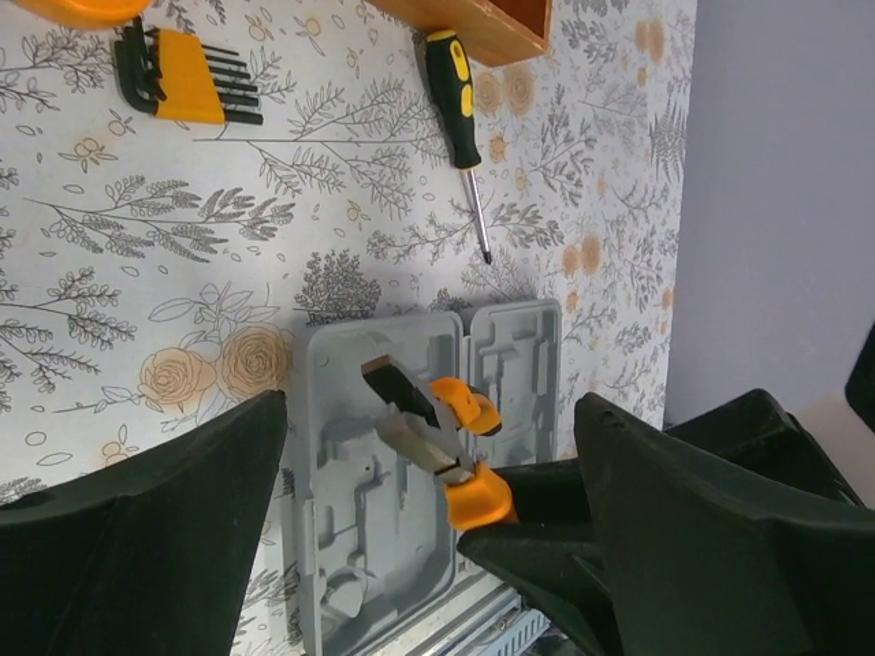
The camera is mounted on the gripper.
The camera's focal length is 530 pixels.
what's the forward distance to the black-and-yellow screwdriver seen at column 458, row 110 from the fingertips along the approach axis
About 0.239 meters along the axis.
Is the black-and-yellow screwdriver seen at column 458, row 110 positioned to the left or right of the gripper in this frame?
Right, I think.
